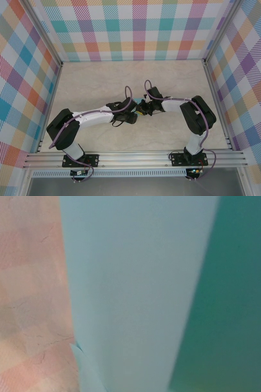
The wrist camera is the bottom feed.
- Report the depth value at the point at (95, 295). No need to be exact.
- Approximately 10 centimeters.
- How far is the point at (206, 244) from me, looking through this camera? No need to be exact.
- About 7 centimeters from the camera.
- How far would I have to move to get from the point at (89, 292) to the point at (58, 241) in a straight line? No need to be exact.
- Roughly 3 centimeters.
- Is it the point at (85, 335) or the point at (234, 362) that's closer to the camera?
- The point at (234, 362) is in front.
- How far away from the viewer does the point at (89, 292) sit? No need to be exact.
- 11 centimeters, roughly.
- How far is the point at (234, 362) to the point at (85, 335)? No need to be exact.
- About 7 centimeters, straight-line.
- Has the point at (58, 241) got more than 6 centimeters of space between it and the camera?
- Yes
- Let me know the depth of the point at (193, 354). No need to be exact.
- Depth: 8 centimeters.
